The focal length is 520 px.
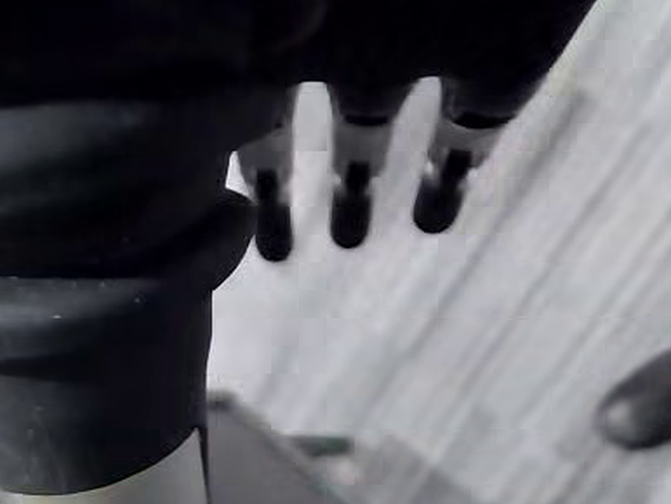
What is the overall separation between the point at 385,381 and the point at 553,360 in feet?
0.621

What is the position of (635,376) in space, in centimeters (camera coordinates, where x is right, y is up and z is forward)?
(29.8, -12.5, 53.2)

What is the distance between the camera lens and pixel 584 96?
612 millimetres

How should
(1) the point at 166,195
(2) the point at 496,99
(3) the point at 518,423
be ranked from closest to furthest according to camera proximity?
(1) the point at 166,195, (2) the point at 496,99, (3) the point at 518,423

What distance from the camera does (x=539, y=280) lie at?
588 millimetres

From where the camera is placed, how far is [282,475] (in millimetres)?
378

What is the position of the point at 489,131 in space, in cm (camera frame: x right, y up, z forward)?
(3.2, 2.5, 11.5)

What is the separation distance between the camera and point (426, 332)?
0.625 metres

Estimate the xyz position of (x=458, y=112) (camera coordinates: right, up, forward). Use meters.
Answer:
(0.022, 0.025, 0.101)

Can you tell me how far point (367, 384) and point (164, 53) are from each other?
0.627 meters

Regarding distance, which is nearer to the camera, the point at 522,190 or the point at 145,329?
the point at 145,329

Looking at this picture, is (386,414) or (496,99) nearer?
(496,99)

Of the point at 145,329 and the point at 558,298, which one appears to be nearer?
the point at 145,329

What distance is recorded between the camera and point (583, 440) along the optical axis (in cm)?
53.7

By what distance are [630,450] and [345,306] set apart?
34.5 cm

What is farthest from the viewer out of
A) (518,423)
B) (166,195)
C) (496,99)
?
(518,423)

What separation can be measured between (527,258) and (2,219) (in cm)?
60.5

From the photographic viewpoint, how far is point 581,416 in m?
0.543

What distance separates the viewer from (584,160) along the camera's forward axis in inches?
23.55

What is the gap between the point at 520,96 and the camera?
9.4cm

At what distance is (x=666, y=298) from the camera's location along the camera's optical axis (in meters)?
0.539

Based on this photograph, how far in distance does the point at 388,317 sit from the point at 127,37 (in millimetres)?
621
